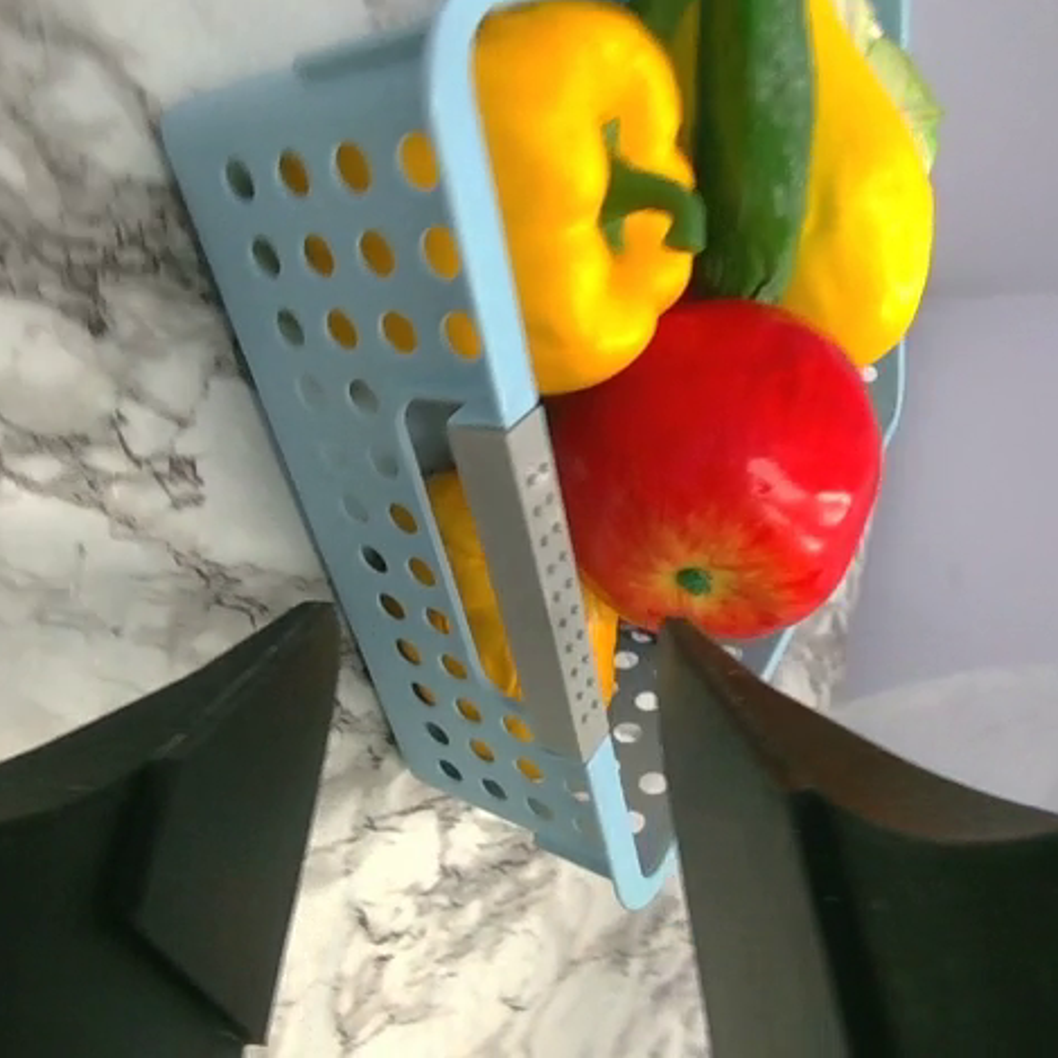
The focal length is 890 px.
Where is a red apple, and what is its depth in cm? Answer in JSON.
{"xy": [718, 470], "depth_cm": 17.7}
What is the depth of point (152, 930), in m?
0.076
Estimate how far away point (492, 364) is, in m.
0.143
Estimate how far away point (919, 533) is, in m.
0.785
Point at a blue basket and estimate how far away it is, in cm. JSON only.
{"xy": [312, 224], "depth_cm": 15.7}
